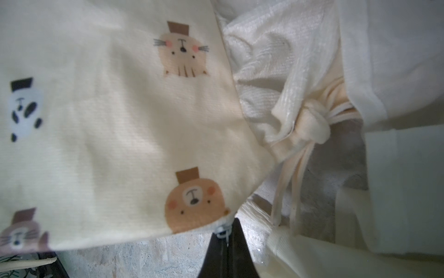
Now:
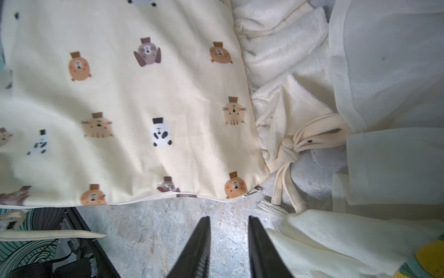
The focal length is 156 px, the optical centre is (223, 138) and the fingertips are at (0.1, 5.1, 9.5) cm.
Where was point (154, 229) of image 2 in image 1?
[115, 250]
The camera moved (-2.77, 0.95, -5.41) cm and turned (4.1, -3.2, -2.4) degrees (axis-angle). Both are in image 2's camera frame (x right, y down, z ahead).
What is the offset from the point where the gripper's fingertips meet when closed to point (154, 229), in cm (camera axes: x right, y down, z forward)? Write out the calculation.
Match in image 1: (115, 250)
Lens distortion: small
With the camera's turn undone = (115, 250) rotated by (-4.1, 3.2, 2.4) degrees = (117, 258)
Parallax in x = 117 - 154 = -37 px
Pixels from centre = 117 - 223 = -106 px
Depth = (focal length · move right - pixels from centre · move ahead) / parallax = (156 · (-2.77) - (-106) · (-5.41)) / (-37) = (-432.12 - 573.46) / (-37) = -1005.58 / (-37) = 27.2 cm
Right of the camera ≈ -12.0 cm
Down from the camera ≈ 14.9 cm
Offset = (right, down, depth) - fingertips = (-12.0, 14.9, 27.2) - (0.1, 5.1, 9.5) = (-12.1, 9.8, 17.7) cm
If I closed now, would that point be between the fingertips? no
